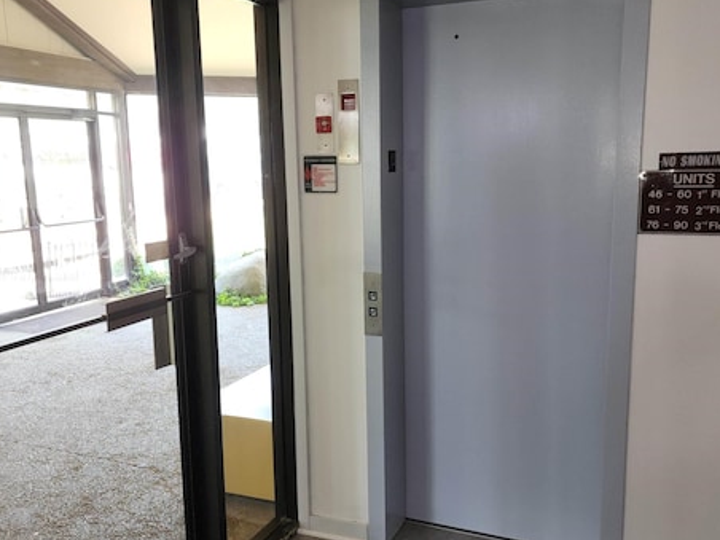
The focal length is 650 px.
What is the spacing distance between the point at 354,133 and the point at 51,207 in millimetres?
1157

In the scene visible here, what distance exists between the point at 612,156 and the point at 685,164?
0.32 metres

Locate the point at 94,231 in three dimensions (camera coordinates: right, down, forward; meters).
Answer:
(-0.77, -0.11, 1.91)

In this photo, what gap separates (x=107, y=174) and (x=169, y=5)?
59cm

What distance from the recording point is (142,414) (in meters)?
2.17

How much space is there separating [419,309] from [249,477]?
3.37ft

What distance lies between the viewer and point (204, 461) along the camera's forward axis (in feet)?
7.45

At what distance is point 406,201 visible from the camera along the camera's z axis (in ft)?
8.83

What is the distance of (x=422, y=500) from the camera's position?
2854 millimetres

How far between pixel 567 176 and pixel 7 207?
72.6 inches

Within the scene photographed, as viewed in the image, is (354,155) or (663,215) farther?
(354,155)

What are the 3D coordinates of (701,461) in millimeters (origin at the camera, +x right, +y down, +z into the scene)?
(1138, 637, 2164)

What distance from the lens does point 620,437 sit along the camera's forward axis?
2.25 m

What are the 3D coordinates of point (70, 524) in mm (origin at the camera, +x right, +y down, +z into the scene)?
(-877, 774, 1957)

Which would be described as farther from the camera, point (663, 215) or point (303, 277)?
point (303, 277)

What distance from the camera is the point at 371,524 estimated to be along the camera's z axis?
2.69m

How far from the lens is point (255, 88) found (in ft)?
8.41

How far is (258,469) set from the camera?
277 cm

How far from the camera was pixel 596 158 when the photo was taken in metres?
2.39

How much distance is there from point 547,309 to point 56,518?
1.84 metres

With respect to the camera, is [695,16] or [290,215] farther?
[290,215]
